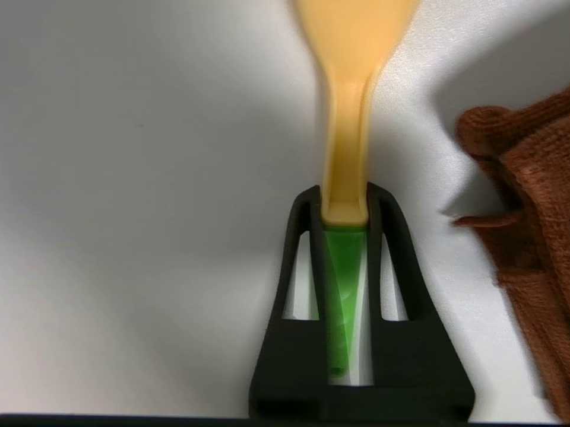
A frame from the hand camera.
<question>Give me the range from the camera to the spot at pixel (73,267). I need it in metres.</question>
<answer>~0.152 metres</answer>
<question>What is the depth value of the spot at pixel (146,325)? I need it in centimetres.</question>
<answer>~16.1 centimetres</answer>
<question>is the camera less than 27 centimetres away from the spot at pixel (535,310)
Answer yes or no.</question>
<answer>Yes</answer>
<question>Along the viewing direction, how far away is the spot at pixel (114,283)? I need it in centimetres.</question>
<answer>~15.3 centimetres</answer>
